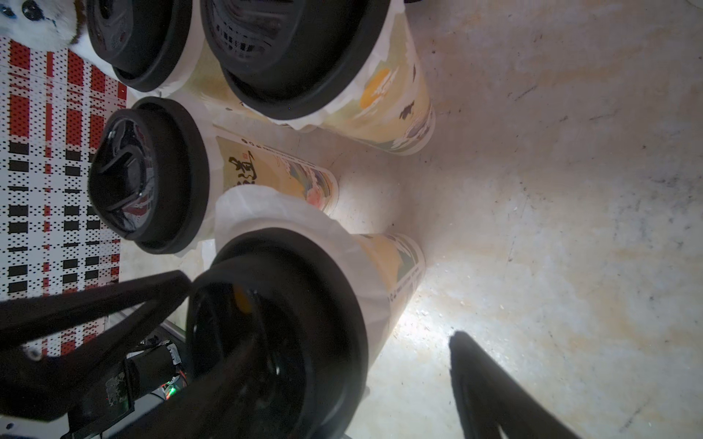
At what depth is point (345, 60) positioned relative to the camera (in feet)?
0.300

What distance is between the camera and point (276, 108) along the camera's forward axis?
10.7cm

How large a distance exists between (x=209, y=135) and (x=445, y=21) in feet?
0.776

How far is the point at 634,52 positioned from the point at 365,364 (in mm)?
274

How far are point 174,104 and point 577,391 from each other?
13.62 inches

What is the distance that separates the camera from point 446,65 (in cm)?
23.8

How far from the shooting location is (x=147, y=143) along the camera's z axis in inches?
5.22

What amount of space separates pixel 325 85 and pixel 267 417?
0.117 meters

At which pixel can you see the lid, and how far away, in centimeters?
[304,273], 9.1 centimeters

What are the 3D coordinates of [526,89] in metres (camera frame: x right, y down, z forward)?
(0.147, -0.100, 0.209)

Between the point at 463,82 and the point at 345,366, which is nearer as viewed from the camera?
the point at 345,366

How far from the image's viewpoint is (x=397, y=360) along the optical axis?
10.39 inches

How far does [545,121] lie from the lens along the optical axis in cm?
20.4

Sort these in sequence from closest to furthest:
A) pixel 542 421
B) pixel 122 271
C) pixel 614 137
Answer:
pixel 542 421 < pixel 614 137 < pixel 122 271

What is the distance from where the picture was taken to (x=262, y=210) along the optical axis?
0.106 metres

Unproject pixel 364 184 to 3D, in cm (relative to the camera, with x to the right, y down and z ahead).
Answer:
(1.2, -3.3, 27.9)

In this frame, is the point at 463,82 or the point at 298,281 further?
the point at 463,82

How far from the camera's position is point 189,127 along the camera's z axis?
13.9 cm
